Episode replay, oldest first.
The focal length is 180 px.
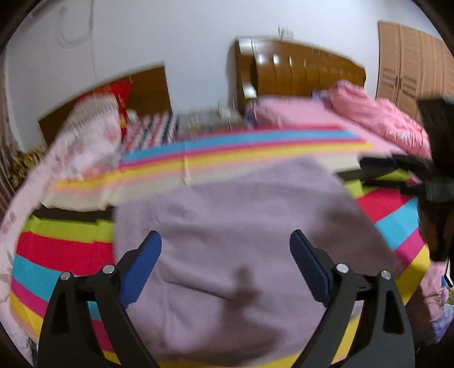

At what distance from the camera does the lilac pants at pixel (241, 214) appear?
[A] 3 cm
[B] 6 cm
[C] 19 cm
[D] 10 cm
[C]
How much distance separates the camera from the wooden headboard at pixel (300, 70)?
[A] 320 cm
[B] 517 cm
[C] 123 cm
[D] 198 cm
[C]
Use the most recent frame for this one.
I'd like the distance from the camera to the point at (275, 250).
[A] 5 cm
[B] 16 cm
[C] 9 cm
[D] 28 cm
[B]
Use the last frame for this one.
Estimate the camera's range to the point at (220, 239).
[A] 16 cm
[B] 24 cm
[A]
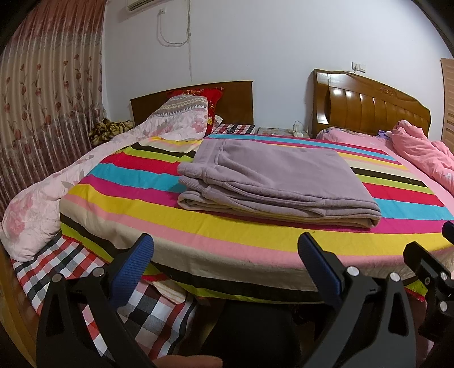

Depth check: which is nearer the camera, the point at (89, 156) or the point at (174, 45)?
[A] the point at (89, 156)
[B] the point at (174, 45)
[A]
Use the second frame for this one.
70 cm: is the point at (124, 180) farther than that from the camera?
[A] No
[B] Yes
[A]
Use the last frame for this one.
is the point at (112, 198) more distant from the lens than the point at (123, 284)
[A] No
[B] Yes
[B]
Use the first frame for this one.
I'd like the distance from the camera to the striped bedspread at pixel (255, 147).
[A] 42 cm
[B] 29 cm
[A]
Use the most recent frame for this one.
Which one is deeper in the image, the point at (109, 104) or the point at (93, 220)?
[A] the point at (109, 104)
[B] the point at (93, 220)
[A]
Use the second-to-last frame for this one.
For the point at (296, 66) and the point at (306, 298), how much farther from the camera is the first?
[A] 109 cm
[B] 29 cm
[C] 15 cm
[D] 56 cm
[A]
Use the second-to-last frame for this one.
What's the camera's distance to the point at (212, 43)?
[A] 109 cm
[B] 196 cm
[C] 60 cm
[A]
